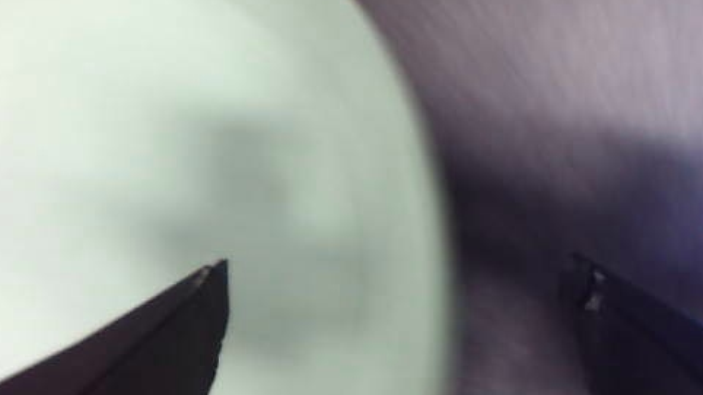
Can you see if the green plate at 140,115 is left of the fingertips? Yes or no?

yes

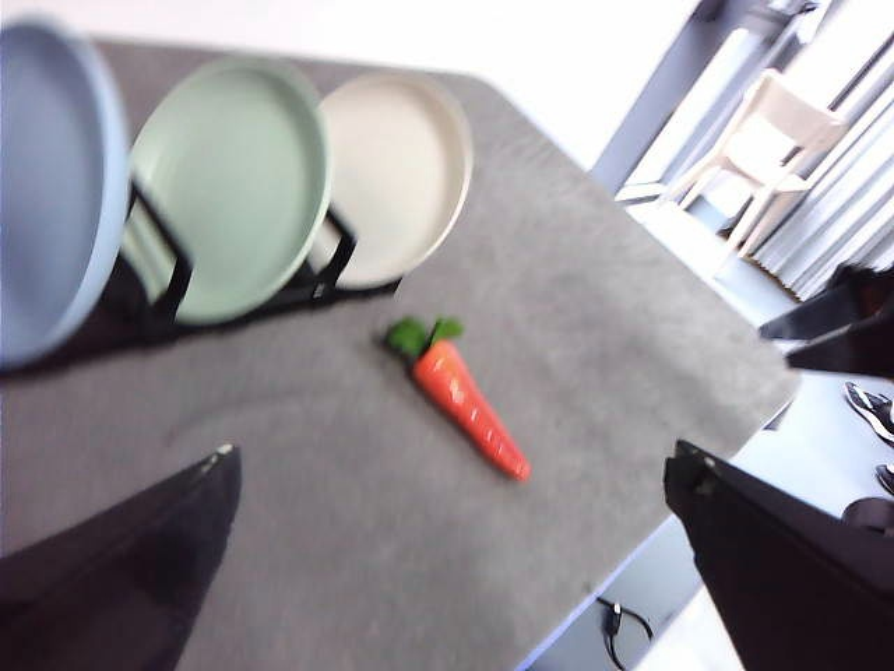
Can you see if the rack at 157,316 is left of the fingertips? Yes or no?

yes

